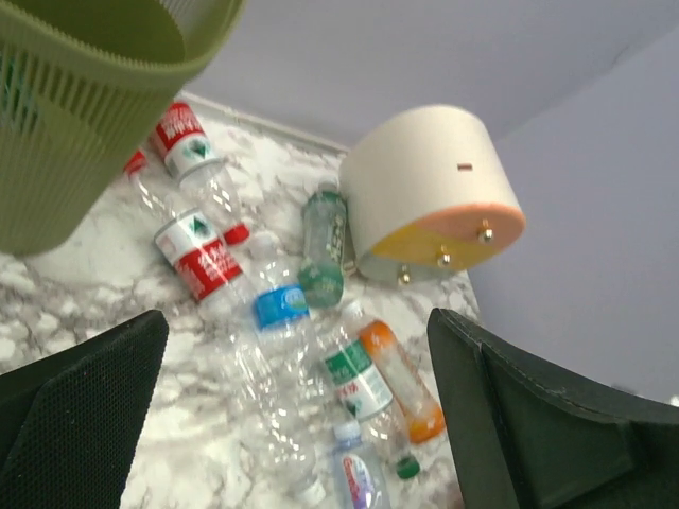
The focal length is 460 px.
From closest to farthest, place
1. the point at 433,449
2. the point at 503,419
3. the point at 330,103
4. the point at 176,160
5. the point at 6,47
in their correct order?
the point at 503,419
the point at 6,47
the point at 176,160
the point at 433,449
the point at 330,103

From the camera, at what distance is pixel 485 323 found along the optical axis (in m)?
0.98

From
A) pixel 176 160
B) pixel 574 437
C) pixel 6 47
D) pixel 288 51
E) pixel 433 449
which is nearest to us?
pixel 574 437

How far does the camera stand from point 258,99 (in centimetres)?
72.6

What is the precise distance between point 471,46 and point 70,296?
66.3cm

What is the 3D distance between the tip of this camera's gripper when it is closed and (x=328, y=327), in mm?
527

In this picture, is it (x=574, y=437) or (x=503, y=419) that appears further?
(x=503, y=419)

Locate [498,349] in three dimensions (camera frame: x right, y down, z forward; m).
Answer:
(0.036, 0.022, 0.106)

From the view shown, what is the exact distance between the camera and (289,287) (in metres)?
0.57

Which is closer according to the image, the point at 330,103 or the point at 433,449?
the point at 433,449

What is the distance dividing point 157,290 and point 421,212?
333 millimetres

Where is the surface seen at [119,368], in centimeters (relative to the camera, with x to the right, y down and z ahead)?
(-5.4, 2.8, 11.0)

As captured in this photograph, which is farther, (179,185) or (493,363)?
(179,185)

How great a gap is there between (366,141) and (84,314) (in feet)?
1.43

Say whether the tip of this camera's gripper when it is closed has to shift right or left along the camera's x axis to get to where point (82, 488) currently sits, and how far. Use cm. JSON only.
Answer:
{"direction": "left", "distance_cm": 4.0}

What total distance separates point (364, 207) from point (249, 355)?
0.26 metres

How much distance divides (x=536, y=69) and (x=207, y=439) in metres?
0.78

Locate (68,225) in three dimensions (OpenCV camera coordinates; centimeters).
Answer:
(-25.6, -2.8, 42.0)

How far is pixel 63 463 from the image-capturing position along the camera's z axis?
3.35 inches

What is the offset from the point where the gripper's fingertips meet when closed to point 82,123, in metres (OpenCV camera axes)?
(-0.147, -0.102, 0.131)

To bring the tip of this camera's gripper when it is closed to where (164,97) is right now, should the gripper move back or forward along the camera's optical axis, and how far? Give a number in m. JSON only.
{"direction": "forward", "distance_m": 0.147}

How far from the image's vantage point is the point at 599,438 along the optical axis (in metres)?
0.06

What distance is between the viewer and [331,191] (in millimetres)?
715

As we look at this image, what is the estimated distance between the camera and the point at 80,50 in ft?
0.73

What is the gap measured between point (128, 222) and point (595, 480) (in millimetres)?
548

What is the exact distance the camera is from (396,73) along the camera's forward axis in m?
0.74

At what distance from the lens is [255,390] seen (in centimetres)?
54.6
